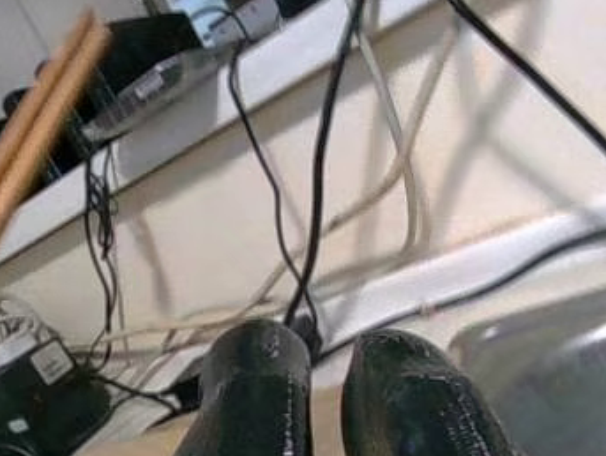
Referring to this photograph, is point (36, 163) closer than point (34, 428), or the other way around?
point (36, 163)

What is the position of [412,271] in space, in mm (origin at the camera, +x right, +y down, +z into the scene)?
(86, 35, 560)

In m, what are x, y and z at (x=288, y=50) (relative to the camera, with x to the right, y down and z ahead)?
(-0.010, -0.123, 0.511)

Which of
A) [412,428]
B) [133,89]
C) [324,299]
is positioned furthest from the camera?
[324,299]

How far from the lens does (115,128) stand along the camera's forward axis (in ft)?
1.835

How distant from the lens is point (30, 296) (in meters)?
0.785

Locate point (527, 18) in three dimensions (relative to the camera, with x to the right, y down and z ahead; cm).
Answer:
(14.0, -13.0, 46.3)

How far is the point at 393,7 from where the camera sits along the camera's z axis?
469mm

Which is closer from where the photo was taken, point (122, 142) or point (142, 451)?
point (142, 451)

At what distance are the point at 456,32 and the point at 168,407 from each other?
1.343 feet

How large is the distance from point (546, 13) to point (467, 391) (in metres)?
0.430

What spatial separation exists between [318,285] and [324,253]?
0.093ft

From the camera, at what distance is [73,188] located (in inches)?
25.80

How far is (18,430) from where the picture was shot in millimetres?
673

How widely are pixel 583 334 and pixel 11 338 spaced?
21.76 inches

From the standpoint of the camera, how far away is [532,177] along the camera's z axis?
501 mm

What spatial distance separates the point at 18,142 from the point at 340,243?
0.391 m

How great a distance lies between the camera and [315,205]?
482 millimetres

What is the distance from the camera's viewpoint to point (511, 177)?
0.507m

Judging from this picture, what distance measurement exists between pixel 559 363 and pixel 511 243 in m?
0.136

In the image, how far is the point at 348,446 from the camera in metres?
0.090

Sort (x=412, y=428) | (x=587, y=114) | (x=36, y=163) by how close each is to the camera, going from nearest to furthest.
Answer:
(x=412, y=428) → (x=36, y=163) → (x=587, y=114)

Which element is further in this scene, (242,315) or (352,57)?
(242,315)
